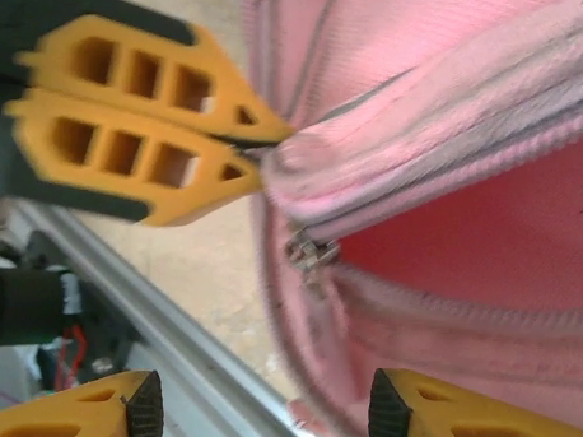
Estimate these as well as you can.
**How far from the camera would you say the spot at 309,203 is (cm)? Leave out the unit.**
11.2

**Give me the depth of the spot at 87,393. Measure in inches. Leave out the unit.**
3.1

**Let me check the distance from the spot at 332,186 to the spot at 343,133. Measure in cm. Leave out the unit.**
1.6

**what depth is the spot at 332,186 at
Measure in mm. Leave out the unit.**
108

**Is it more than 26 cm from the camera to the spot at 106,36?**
No.

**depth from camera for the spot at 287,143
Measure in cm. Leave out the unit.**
12.2

